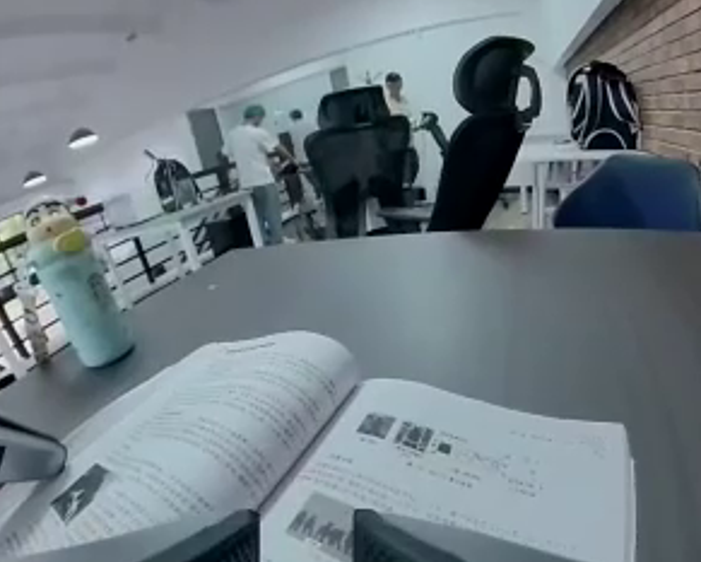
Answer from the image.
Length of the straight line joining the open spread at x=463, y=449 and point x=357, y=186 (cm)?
174.7
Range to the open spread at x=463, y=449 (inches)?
7.7
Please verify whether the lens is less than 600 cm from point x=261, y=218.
Yes.
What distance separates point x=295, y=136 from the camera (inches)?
211.9
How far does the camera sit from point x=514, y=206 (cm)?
408.1
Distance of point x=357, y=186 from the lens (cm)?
184.6
